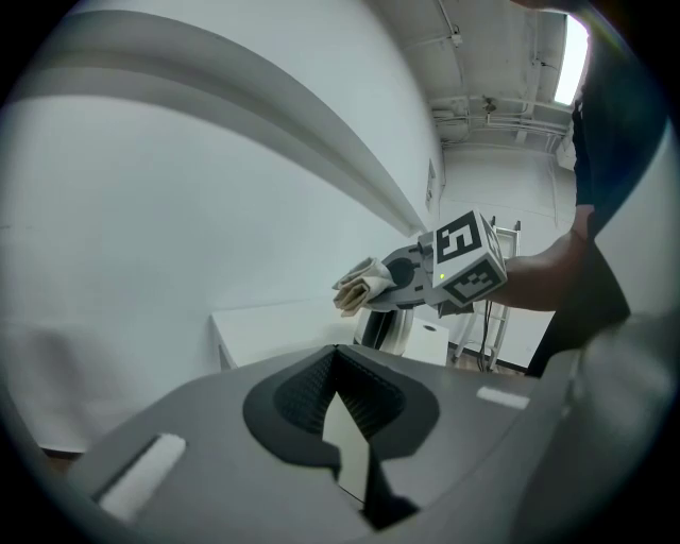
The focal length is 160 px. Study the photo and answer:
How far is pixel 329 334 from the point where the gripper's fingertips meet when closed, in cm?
40.4

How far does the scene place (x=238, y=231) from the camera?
437 mm

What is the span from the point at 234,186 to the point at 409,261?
49.7cm

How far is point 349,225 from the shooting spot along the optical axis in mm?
817

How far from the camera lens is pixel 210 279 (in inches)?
16.00

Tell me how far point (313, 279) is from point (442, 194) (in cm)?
225.0

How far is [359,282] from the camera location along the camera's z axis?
0.738ft

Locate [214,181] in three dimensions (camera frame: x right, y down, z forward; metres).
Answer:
(-0.341, -0.247, 0.343)

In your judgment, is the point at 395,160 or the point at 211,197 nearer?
the point at 211,197

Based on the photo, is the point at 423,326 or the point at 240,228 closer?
the point at 240,228

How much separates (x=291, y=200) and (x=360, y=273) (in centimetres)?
45.1

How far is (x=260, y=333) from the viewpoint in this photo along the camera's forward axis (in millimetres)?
402

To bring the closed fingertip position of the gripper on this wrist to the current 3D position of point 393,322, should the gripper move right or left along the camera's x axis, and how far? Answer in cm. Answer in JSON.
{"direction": "right", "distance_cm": 12.7}

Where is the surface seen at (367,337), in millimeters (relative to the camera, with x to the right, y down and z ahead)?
(65, 150, 341)

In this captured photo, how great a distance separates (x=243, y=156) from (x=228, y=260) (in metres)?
0.320

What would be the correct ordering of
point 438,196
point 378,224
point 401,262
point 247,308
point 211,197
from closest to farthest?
point 401,262
point 211,197
point 247,308
point 378,224
point 438,196

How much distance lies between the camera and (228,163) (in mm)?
355

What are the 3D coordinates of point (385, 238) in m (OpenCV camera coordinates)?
(0.355, -0.242, 1.166)

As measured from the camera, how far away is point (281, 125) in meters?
0.419

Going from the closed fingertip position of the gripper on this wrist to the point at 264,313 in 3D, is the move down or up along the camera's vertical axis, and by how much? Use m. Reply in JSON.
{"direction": "down", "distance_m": 0.094}

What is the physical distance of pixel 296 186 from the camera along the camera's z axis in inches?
21.22

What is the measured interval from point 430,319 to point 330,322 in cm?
206.7

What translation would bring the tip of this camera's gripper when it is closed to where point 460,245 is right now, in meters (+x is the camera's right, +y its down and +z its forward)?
(0.114, -0.078, 0.027)

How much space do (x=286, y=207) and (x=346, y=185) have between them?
1.170ft

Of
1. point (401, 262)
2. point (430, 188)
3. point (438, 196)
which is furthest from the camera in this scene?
point (438, 196)

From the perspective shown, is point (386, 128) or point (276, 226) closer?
point (276, 226)

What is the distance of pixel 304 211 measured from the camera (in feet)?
1.948
